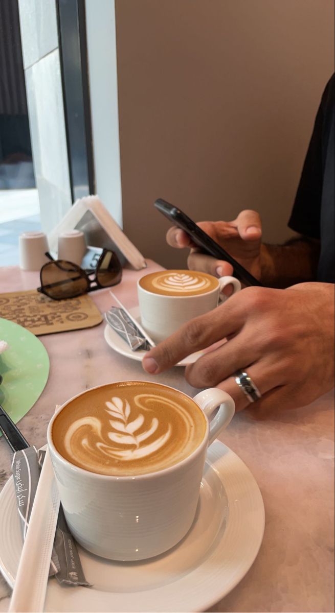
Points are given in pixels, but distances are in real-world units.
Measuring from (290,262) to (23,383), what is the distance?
87 centimetres

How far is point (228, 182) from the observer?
4.25 ft

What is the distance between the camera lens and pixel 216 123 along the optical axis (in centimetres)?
120

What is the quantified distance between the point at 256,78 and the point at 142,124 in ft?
1.36

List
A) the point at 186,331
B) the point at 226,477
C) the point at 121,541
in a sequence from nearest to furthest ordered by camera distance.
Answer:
the point at 121,541
the point at 226,477
the point at 186,331

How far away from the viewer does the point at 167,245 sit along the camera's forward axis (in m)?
1.24

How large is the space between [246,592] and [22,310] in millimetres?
614

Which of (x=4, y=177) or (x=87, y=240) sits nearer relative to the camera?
(x=4, y=177)

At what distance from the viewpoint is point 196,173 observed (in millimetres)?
1220

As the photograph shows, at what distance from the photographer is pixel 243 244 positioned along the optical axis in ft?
3.45

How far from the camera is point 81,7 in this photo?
3.42 ft

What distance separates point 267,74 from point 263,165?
0.26 m

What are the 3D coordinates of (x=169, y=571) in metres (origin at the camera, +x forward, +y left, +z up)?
(0.29, 0.00, -0.19)

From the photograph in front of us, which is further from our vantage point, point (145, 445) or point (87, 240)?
point (87, 240)

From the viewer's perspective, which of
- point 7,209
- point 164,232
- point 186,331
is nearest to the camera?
point 186,331

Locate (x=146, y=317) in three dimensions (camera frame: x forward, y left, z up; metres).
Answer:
(0.64, 0.03, -0.02)

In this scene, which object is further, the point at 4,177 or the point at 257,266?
the point at 257,266

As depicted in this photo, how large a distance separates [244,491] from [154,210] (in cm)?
94

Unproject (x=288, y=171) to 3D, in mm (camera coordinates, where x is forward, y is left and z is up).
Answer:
(1426, -421, 472)

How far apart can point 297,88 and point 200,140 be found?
42 centimetres

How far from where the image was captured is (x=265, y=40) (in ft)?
3.95

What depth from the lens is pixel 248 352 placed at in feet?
1.65

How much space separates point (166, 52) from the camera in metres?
1.05
